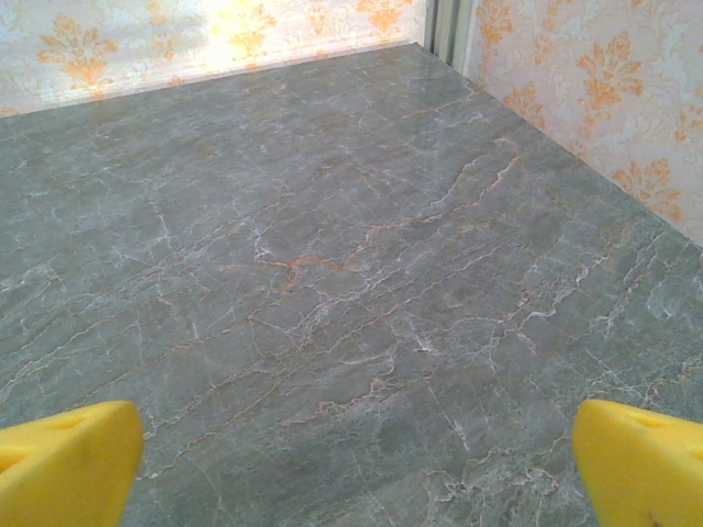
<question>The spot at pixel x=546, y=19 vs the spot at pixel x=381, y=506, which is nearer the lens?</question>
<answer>the spot at pixel x=381, y=506</answer>
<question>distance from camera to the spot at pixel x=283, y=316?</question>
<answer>205 mm</answer>
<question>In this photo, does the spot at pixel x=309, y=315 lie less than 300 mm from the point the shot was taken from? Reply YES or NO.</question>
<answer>YES</answer>
